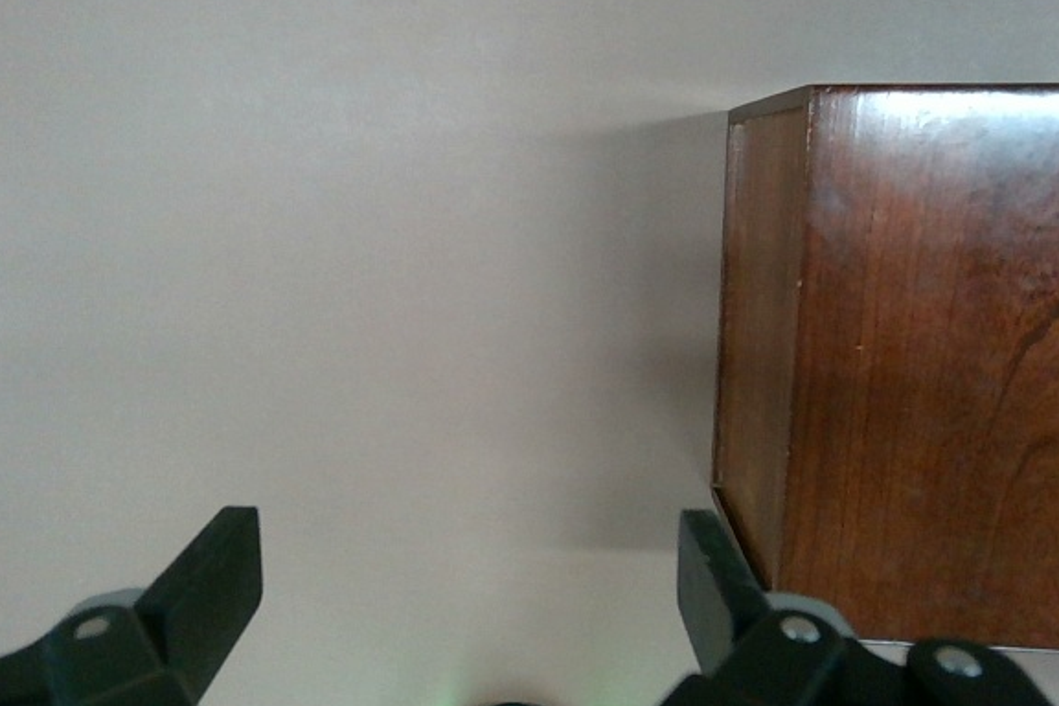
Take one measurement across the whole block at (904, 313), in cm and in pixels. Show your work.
True size: about 34.2 cm
Endpoints: (904, 87), (904, 638)
Apparent size = 638 - 87 = 551 px
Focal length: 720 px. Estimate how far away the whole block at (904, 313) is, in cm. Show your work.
Distance = focal length * true size / apparent size = 720 * 34.2 / 551 = 44.7 cm
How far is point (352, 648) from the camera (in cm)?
72.9
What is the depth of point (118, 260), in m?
0.68
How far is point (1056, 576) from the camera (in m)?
0.43
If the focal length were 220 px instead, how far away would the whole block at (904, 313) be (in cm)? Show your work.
Distance = focal length * true size / apparent size = 220 * 34.2 / 551 = 13.7 cm
